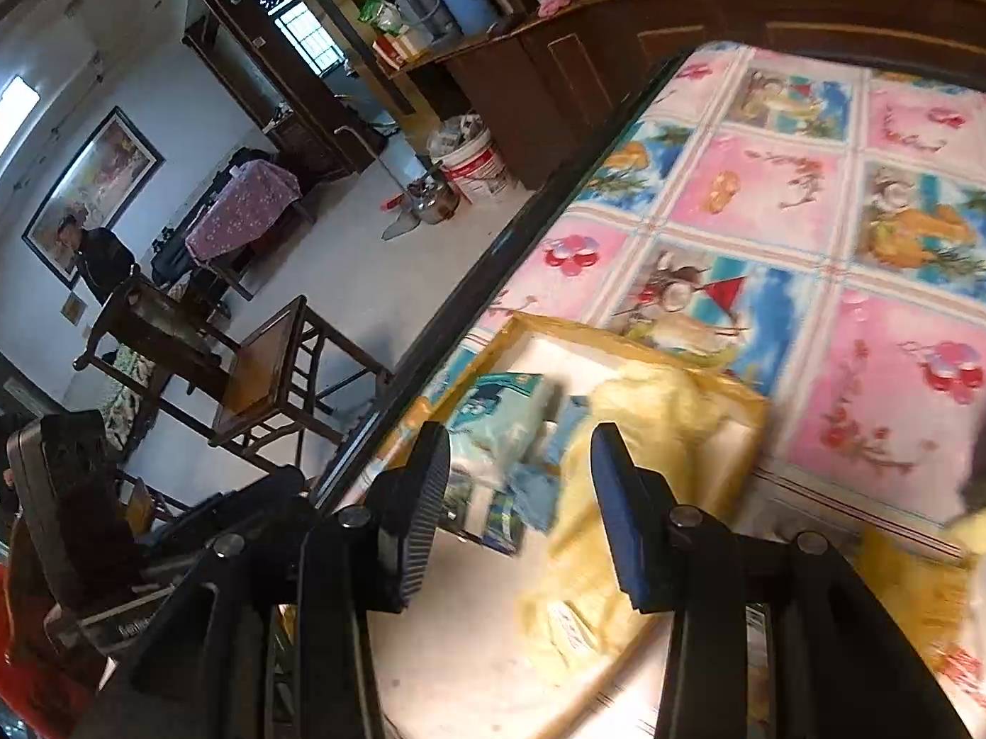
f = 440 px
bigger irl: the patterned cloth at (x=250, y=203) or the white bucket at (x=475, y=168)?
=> patterned cloth
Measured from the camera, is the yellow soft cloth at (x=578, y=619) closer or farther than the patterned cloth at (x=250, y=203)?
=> closer
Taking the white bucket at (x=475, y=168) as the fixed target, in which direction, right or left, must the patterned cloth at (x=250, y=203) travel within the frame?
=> right
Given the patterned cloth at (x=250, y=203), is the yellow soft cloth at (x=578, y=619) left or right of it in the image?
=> right
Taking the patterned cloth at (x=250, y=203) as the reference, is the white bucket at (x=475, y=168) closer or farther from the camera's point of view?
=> closer
